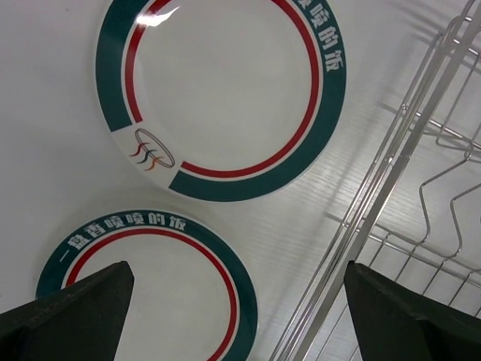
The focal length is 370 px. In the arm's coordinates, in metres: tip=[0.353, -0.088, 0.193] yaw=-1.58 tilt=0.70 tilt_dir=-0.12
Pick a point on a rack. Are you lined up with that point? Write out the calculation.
Rack: pixel (459, 233)
Going straight down, the gripper lands at: (224, 209)
Offset right in the picture ≈ 0.223 m
Offset up in the picture ≈ -0.027 m
Picture right, in the arm's axes = (cos(yaw), sin(yaw)) = (cos(-1.58), sin(-1.58)) = (-0.009, -1.000)
Picture up, in the arm's axes = (-sin(yaw), cos(yaw)) = (1.000, -0.009)
Move = offset right · picture right + offset up · picture up = 0.223 · (-0.009, -1.000) + (-0.027) · (1.000, -0.009) = (-0.029, -0.223) m
Target = tip + move = (0.353, -0.088) + (-0.029, -0.223) = (0.324, -0.311) m
Distance to move = √((-0.029)² + (-0.223)²) = 0.225 m
Lined up (within 0.02 m)? 0.225 ≥ 0.02, so no
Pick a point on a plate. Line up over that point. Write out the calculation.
Plate: pixel (222, 92)
Going straight down, the gripper lands at: (224, 209)
Offset right in the picture ≈ -0.001 m
Offset up in the picture ≈ 0.099 m
Picture right, in the arm's axes = (cos(yaw), sin(yaw)) = (cos(-1.58), sin(-1.58)) = (-0.009, -1.000)
Picture up, in the arm's axes = (-sin(yaw), cos(yaw)) = (1.000, -0.009)
Move = offset right · picture right + offset up · picture up = -0.001 · (-0.009, -1.000) + 0.099 · (1.000, -0.009) = (0.099, 0.000) m
Target = tip + move = (0.353, -0.088) + (0.099, 0.000) = (0.452, -0.088) m
Distance to move = √(0.099² + 0.000²) = 0.099 m
Lined up already (within 0.02 m)? 0.099 ≥ 0.02, so no
